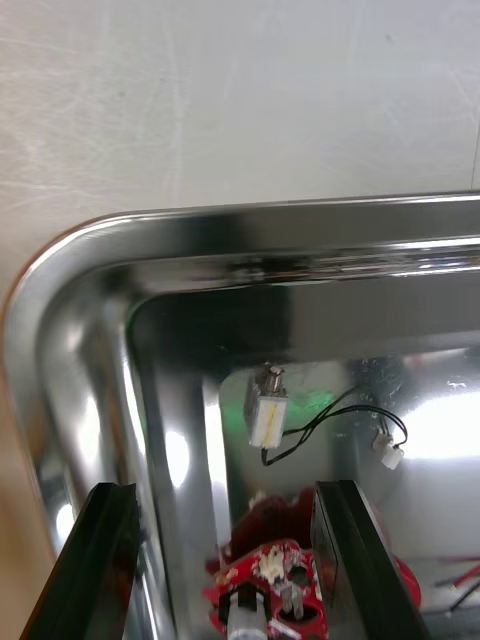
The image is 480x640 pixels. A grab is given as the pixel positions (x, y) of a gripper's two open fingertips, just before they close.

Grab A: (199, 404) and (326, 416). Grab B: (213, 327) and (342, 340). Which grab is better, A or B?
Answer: A

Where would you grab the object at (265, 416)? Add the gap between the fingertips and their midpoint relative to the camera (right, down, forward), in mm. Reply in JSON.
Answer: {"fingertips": [[219, 401], [310, 409]], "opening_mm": 34, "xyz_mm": [13, 35, 143]}

